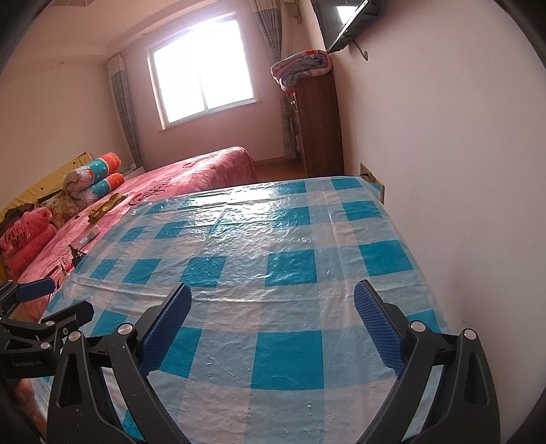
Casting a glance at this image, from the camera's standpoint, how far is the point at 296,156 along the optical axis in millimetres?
2532

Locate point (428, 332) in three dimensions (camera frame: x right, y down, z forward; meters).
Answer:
(0.061, 0.042, 0.058)

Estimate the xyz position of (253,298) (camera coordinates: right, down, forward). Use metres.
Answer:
(-0.022, 0.074, 0.208)

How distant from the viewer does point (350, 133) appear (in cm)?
118.6

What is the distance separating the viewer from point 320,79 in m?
1.21

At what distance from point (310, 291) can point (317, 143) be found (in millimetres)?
1494

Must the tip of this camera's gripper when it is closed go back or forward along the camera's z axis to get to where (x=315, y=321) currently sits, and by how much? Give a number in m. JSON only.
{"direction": "forward", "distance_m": 0.044}

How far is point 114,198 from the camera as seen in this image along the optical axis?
42.51 inches

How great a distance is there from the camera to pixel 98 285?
248mm

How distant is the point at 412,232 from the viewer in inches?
24.20

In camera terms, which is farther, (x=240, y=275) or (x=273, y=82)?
(x=273, y=82)

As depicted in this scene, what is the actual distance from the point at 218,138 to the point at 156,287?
268.3 centimetres

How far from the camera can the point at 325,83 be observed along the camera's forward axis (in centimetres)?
122.9

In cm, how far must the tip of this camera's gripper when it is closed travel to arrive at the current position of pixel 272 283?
9.6

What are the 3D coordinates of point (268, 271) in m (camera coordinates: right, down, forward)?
(-0.008, 0.051, 0.239)

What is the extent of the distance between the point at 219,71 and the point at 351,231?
2854 mm

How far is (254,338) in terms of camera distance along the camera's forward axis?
0.549ft

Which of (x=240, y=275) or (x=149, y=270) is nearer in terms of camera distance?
(x=240, y=275)

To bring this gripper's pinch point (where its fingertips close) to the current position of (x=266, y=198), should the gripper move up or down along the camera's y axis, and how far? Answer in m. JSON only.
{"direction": "up", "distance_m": 0.090}

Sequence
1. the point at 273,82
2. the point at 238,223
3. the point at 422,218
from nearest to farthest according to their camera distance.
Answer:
the point at 238,223 < the point at 422,218 < the point at 273,82

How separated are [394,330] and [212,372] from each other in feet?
0.49

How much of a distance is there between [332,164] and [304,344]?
5.253 ft

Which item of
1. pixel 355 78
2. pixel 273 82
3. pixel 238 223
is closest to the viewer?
pixel 238 223

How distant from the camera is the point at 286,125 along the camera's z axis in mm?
2344

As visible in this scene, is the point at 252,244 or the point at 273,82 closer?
the point at 252,244

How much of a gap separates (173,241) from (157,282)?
96 millimetres

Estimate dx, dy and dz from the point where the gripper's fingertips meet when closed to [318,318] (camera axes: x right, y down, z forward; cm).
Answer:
(3.8, 4.7, 4.5)
